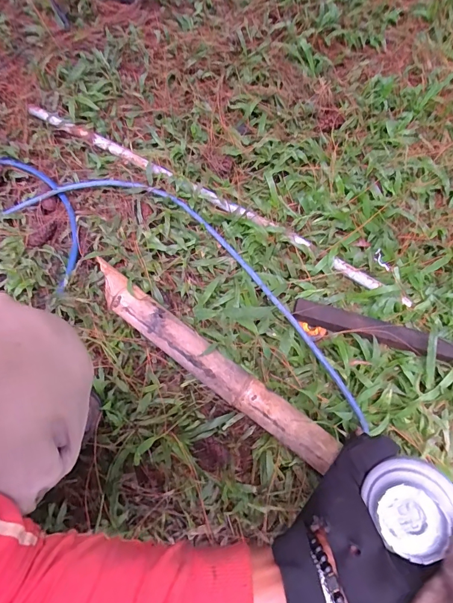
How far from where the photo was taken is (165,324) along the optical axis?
597mm

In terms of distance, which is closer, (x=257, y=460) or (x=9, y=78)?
(x=257, y=460)

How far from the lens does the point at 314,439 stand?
0.546 meters

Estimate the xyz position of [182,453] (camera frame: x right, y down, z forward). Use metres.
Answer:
(-0.068, 0.237, 0.581)

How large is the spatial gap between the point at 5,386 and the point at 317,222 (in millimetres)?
604

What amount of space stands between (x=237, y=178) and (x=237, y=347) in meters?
0.339

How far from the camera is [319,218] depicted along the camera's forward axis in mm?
702

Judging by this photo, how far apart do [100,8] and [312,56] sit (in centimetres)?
52.7

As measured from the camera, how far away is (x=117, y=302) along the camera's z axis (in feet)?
2.016

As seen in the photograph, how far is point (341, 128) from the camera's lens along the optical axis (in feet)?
2.508

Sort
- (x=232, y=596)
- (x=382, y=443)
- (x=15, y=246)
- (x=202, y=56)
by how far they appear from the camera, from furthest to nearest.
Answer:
(x=202, y=56) > (x=15, y=246) > (x=382, y=443) > (x=232, y=596)

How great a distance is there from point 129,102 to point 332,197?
0.474 m

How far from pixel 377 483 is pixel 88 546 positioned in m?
0.229

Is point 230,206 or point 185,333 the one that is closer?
point 185,333

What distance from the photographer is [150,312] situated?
60.4 centimetres

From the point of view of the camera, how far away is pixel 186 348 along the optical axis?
585 mm

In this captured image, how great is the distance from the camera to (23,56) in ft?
2.767

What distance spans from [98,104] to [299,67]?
445mm

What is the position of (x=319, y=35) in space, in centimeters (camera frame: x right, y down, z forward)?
(20.9, -59.6, 83.6)

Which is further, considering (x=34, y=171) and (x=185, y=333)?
(x=34, y=171)

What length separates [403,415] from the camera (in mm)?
574

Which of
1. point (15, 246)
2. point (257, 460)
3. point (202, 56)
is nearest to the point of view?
point (257, 460)

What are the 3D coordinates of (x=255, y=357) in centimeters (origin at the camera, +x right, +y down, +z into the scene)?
(4.8, 9.2, 60.7)
